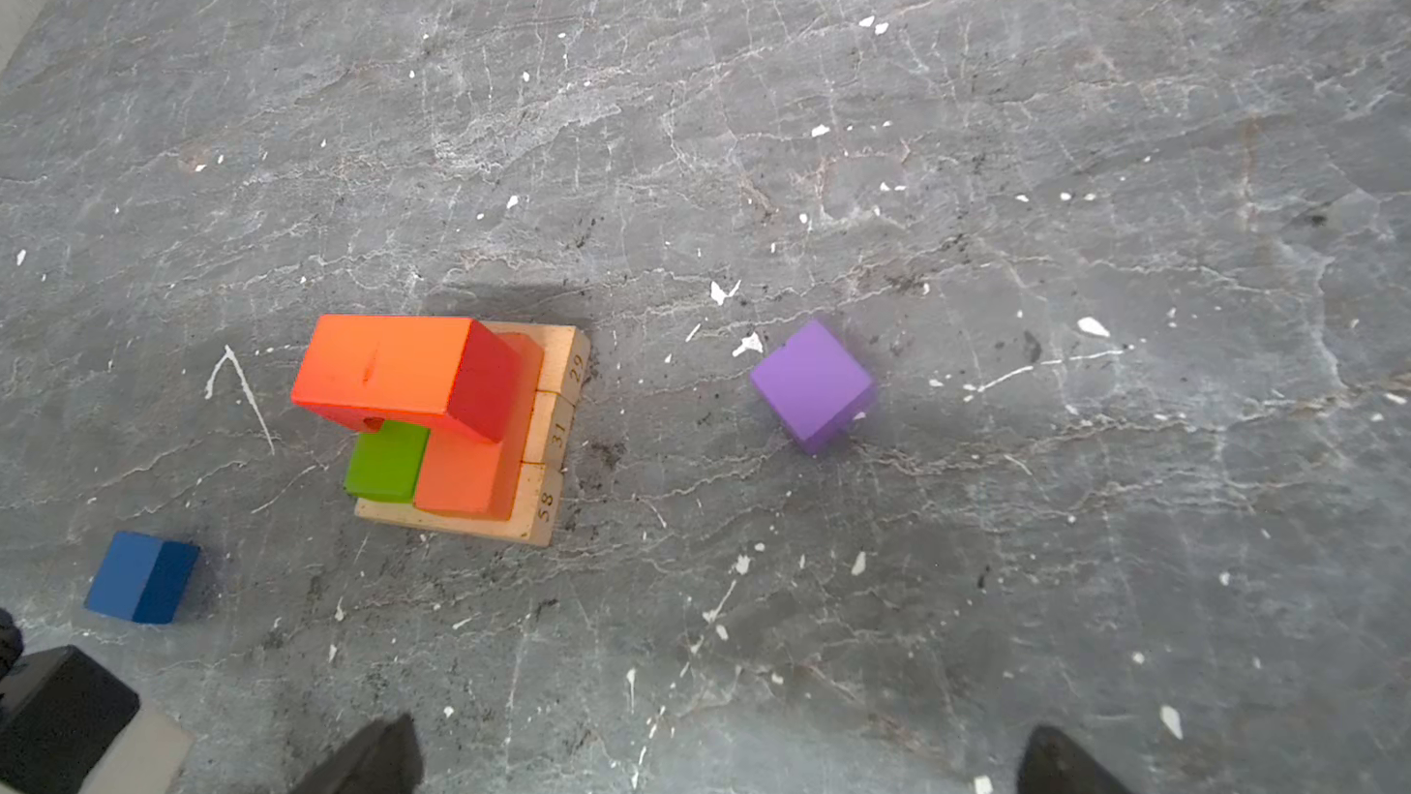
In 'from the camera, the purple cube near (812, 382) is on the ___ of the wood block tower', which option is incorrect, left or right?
Left.
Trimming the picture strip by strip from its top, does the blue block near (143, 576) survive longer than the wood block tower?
Yes.
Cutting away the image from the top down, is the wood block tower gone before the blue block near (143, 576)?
Yes.
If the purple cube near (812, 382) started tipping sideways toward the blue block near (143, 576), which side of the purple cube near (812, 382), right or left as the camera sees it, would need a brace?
Left.
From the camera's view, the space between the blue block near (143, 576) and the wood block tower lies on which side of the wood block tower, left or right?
Left.
